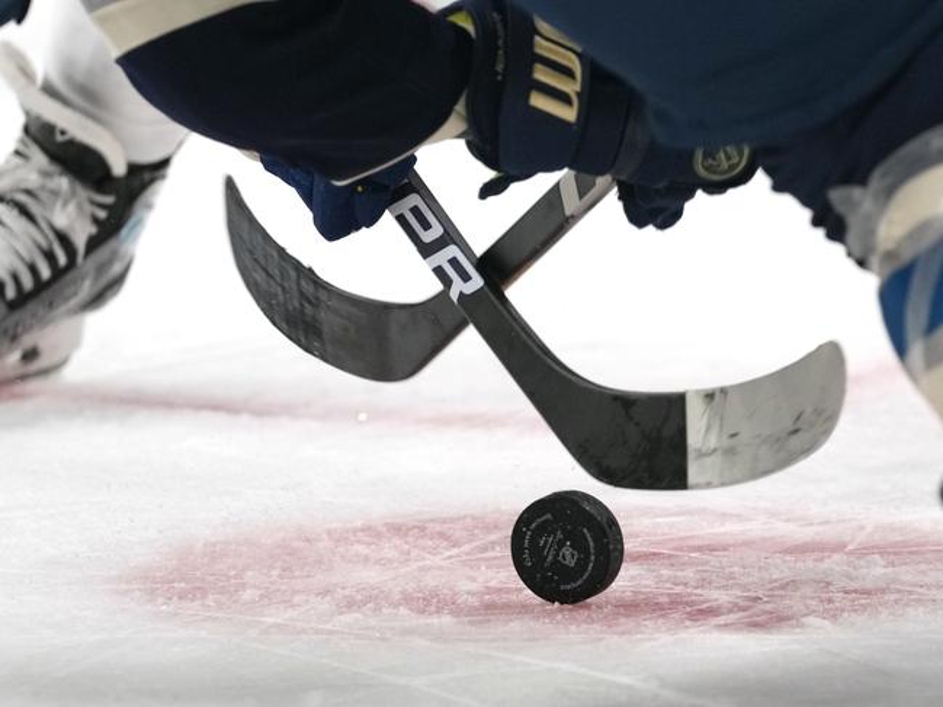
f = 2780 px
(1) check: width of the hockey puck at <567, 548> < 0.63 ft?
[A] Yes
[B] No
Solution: A
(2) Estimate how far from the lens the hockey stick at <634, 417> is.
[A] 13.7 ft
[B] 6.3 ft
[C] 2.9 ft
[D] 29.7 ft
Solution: B
